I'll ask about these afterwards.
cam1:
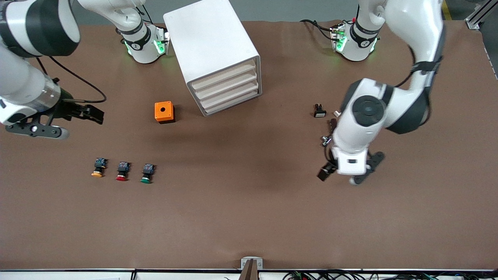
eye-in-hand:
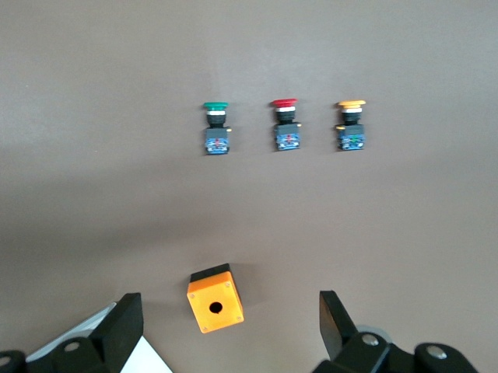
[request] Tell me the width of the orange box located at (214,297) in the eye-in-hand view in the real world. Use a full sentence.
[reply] Width-wise, the orange box located at (214,297) in the eye-in-hand view comes in at 7.6 cm.
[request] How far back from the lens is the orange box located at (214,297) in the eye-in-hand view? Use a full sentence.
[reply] The orange box located at (214,297) in the eye-in-hand view sits 47.2 cm from the camera.
